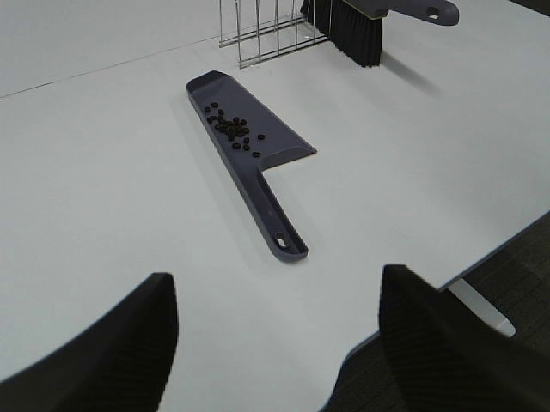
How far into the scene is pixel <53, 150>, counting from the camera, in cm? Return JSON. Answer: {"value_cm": 50.4}
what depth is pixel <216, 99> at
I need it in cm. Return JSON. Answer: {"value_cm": 55.8}
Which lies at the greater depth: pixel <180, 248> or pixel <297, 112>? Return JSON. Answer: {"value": "pixel <297, 112>"}
